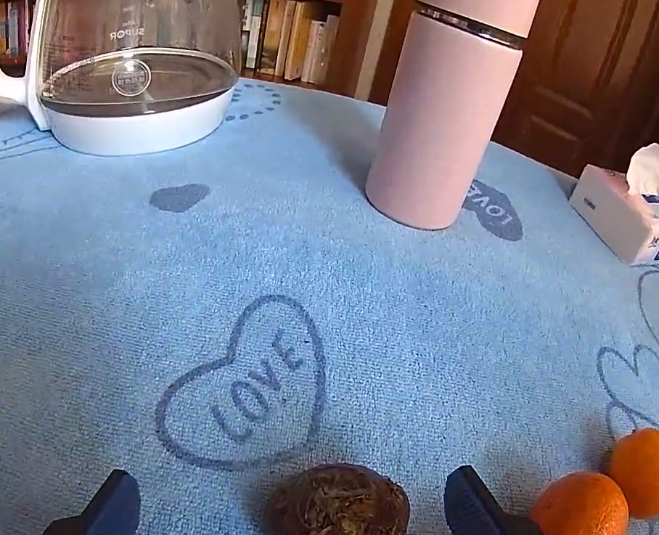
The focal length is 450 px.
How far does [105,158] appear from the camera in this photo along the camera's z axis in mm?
257

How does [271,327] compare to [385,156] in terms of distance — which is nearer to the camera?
[271,327]

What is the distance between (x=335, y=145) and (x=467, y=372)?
20.6cm

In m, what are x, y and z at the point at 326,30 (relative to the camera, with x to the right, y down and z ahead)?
(0.004, -0.576, 0.972)

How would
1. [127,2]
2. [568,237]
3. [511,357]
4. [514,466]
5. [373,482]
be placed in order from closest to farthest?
1. [373,482]
2. [514,466]
3. [511,357]
4. [127,2]
5. [568,237]

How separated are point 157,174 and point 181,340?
0.128 m

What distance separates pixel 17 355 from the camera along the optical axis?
0.139m

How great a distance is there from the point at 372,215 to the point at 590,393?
0.522ft

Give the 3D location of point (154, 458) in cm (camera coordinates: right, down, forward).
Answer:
(-5.7, 6.1, 12.7)

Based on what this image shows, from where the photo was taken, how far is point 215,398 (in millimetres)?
151

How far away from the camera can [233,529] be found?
117 mm

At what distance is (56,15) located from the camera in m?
0.222

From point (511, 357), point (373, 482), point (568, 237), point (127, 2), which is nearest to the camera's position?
point (373, 482)

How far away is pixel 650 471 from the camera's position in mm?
139

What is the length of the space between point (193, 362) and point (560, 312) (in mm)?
206

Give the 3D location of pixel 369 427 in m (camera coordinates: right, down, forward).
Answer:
(0.016, 0.058, 0.157)

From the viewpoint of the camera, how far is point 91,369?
14.5 centimetres

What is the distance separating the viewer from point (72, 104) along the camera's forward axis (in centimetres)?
24.1

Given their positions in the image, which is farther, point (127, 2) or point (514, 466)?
point (127, 2)

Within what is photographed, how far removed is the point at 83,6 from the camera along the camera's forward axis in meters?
0.222

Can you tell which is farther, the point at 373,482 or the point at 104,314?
the point at 104,314

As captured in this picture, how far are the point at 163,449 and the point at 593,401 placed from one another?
20.3cm
